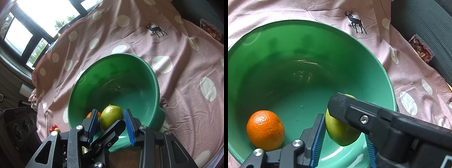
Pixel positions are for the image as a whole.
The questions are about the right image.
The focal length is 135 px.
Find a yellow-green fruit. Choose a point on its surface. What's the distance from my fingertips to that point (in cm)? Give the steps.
Where the fingertips would meet: at (346, 119), depth ≈ 13.1 cm
Yellow-green fruit: at (340, 136), depth ≈ 9.9 cm
Forward = object depth − fingertip depth = 9.9 − 13.1 = -3.2 cm
Right of the fingertips ≈ -0.5 cm
Down from the fingertips ≈ 0.5 cm
Total distance = √(forward² + right² + down²) = √((-3.2)² + (-0.5)² + 0.5²) = 3.3 cm
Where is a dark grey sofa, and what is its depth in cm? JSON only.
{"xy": [445, 28], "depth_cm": 47.5}
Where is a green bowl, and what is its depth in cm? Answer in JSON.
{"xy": [303, 22], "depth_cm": 17.7}
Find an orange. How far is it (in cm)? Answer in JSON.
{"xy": [266, 130], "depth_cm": 10.8}
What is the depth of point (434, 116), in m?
0.33
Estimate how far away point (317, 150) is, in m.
0.08
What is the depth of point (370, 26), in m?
0.44
